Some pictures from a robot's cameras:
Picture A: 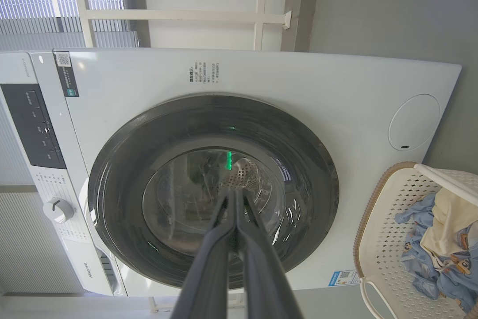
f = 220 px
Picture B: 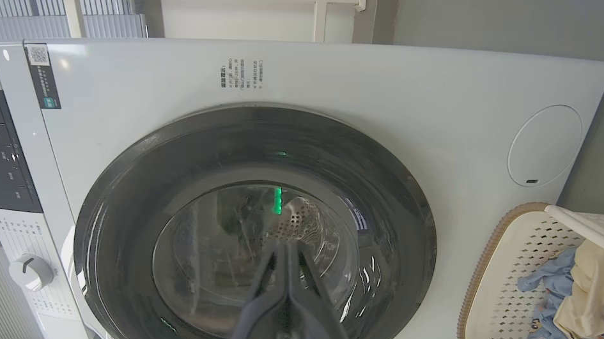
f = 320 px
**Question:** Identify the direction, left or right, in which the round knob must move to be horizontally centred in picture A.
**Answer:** right

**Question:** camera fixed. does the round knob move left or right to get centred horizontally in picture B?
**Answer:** right

